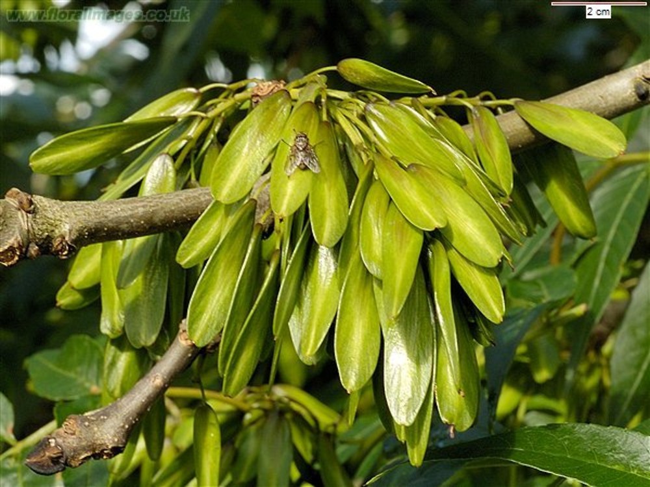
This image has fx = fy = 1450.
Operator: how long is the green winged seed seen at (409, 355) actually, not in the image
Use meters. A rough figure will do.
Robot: That's around 0.03 m.
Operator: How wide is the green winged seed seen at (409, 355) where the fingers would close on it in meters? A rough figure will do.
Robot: Just about 0.01 m.
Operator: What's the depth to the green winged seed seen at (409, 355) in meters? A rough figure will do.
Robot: 0.31 m.
